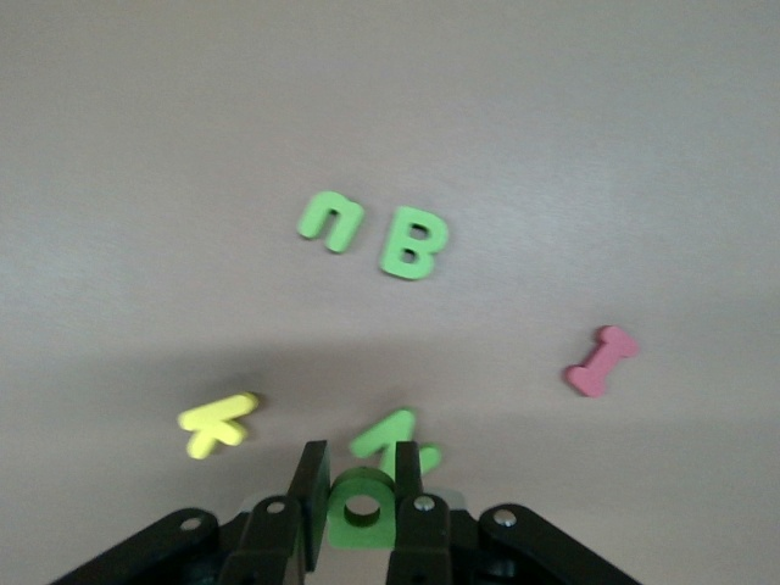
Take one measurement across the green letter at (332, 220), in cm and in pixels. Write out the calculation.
Actual size ~ 2.5 cm
Edge pixels: (306, 207), (356, 232)
Size in the image = sqrt((356 - 306)**2 + (232 - 207)**2) = 56 px
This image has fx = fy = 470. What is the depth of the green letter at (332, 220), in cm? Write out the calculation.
Distance from the camera = focal length * actual size / size in the image = 470 * 2.5 / 56 = 21.0 cm
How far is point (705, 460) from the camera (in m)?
0.213
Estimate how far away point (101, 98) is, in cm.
22.3
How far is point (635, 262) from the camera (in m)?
0.215
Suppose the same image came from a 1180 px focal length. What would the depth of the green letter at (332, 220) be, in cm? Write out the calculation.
Distance from the camera = focal length * actual size / size in the image = 1180 * 2.5 / 56 = 52.7 cm
